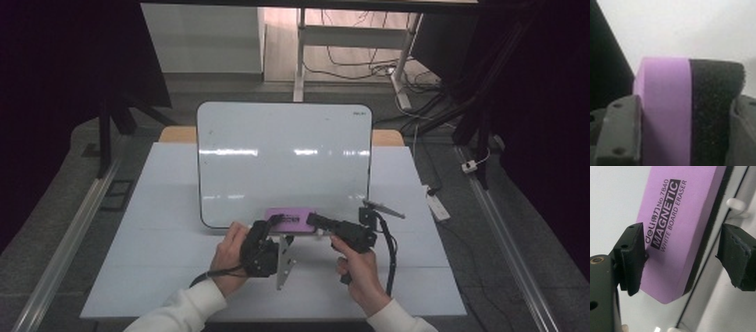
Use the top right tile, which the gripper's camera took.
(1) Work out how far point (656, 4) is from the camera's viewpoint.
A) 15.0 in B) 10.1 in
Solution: B) 10.1 in
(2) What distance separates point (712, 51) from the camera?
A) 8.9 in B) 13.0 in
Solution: A) 8.9 in
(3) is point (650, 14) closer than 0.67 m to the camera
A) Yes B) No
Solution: A) Yes
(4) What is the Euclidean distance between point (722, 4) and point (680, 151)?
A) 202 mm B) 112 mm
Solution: B) 112 mm
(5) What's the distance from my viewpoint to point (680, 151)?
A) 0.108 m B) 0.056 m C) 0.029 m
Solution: A) 0.108 m
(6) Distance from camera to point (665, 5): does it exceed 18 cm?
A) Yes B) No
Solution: A) Yes
